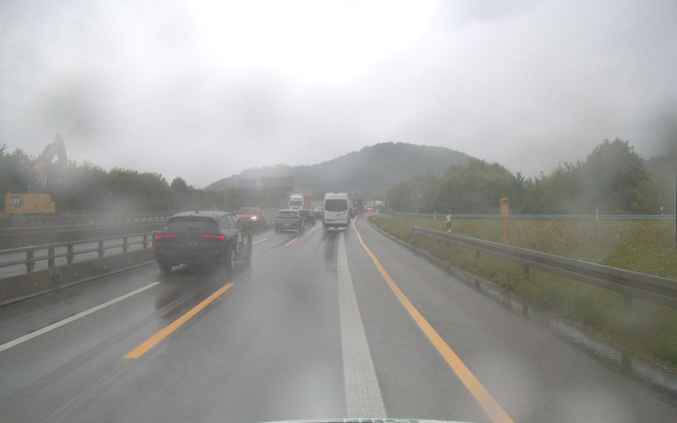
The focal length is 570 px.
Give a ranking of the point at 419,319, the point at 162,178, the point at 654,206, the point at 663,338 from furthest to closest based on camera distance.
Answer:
the point at 654,206
the point at 162,178
the point at 419,319
the point at 663,338

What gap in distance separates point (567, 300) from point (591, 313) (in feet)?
3.01

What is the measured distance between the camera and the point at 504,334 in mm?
7161

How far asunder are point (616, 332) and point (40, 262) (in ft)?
30.6

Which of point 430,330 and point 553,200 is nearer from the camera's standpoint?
point 430,330

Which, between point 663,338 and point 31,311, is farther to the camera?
point 31,311

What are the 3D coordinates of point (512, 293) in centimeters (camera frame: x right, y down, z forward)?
(325, 158, 1103)

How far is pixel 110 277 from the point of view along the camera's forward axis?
511 inches

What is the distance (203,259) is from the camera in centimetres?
1267

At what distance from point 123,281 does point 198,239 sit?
2.14 meters

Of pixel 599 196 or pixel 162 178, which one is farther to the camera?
pixel 599 196

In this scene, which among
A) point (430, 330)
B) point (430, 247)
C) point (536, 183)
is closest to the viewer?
point (430, 330)

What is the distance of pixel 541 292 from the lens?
9447mm

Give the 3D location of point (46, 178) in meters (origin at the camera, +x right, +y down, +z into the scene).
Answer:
(-26.61, -2.49, 50.81)

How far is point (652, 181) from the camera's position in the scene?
52975mm

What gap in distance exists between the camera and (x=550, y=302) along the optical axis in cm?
941

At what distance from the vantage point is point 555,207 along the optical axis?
59796 millimetres

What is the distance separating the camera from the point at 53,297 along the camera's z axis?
35.3 ft

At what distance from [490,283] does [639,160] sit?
156 ft

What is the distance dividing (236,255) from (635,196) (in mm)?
48112

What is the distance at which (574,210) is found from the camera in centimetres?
5556

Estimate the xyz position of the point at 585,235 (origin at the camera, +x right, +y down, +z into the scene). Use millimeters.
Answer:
(9176, 1014, 21665)

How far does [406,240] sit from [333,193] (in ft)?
37.8
